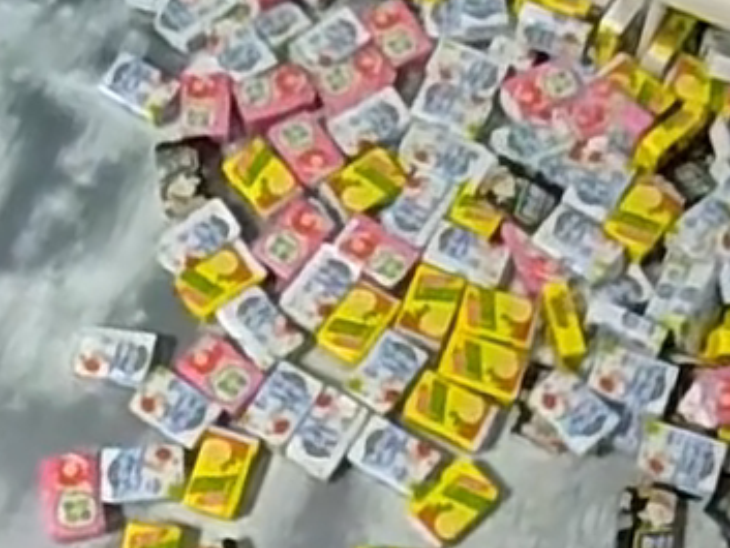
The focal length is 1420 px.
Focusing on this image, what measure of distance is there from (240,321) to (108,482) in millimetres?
66

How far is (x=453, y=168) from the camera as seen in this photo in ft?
1.576

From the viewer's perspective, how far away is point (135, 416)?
0.451 meters

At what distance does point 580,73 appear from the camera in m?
0.495

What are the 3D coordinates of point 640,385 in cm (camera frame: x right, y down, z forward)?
(8.6, 3.5, 44.1)

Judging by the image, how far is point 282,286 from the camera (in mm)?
463

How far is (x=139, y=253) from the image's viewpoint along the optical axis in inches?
18.77

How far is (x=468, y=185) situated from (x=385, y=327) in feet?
0.189

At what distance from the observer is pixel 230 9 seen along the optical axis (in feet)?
1.671

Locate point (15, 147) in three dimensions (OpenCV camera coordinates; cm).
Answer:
(-12.1, -4.4, 49.7)

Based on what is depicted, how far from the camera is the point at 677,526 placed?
1.433 ft

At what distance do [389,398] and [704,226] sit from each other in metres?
0.117

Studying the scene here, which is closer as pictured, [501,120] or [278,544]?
[278,544]

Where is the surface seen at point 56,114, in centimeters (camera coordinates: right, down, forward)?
(-10.8, -5.6, 50.1)

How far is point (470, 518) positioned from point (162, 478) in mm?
95

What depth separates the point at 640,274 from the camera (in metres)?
0.465

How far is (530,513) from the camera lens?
442mm

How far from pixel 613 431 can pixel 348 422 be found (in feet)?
0.271

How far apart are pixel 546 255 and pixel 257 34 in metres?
0.132

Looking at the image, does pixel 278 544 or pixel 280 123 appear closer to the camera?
pixel 278 544
